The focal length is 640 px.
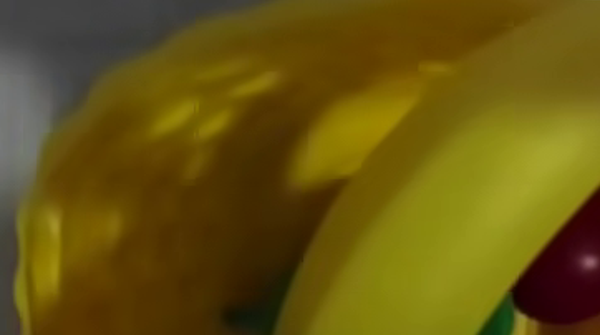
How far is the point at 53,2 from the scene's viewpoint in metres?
0.237

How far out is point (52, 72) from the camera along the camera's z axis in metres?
0.238

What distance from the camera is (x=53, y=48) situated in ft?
0.780

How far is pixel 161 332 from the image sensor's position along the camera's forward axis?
18.7 cm

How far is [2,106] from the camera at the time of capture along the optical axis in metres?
0.243

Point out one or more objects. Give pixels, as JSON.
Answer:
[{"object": "banana", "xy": [484, 183]}, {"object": "small red fruit", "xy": [580, 257]}]

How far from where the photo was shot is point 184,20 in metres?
0.229

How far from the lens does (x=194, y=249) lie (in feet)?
0.622

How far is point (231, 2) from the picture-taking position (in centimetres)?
22.8
